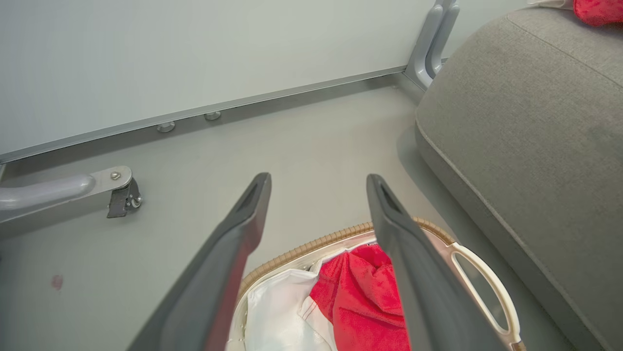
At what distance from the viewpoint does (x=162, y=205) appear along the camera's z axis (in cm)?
44.9

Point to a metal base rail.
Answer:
(204, 114)

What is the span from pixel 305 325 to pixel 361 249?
0.417ft

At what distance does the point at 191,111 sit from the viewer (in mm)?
502

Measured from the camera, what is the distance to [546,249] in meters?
0.314

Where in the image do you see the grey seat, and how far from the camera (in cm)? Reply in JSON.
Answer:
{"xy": [525, 122], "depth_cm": 30.0}

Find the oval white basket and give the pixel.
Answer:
(482, 287)

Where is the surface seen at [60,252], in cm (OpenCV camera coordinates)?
(-43.6, 14.8, 38.2)

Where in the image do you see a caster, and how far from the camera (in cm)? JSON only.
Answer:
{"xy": [121, 198], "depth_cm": 39.6}

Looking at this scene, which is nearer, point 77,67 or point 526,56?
point 526,56

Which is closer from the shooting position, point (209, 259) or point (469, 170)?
point (209, 259)

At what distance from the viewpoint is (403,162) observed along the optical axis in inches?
22.29

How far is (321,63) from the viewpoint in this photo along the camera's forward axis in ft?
1.826

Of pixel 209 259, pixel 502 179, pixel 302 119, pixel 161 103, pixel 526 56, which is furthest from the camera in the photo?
pixel 302 119

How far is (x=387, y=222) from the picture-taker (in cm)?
8.0

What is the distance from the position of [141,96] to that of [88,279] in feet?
1.068

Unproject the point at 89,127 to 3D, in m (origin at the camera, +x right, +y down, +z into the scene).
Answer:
(-0.420, -0.075, 0.427)

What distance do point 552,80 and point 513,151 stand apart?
0.097 meters

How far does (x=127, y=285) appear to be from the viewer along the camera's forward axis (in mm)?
366

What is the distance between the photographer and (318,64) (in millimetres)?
555

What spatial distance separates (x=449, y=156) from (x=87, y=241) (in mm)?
661
